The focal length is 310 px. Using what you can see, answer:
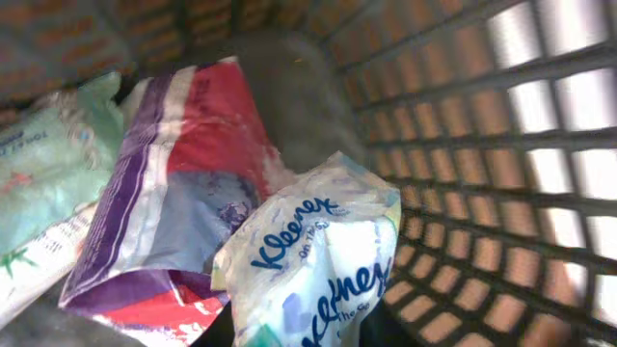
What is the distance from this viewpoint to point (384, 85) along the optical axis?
0.760 ft

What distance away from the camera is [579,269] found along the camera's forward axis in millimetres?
166

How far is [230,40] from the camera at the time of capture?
0.244 meters

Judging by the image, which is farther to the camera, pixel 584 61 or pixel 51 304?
pixel 51 304

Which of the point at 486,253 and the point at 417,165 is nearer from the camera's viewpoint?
the point at 486,253

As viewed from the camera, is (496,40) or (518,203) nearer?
(496,40)

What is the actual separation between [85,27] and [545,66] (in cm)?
21.1

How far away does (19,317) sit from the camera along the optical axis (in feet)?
0.745

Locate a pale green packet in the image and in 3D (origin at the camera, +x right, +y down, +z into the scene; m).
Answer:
(43, 165), at (-0.150, -0.005, 0.176)

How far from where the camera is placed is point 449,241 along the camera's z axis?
0.242 metres

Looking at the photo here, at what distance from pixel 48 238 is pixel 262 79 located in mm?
185

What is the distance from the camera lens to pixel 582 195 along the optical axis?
150 millimetres

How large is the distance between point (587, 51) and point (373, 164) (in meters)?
0.185

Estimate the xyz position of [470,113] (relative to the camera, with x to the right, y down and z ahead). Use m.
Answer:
(0.094, -0.035, 0.181)

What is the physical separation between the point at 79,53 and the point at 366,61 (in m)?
0.180

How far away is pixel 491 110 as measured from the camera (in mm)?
169

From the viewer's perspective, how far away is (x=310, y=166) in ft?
0.938

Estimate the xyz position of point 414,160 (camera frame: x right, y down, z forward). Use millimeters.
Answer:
(82, -11, 246)
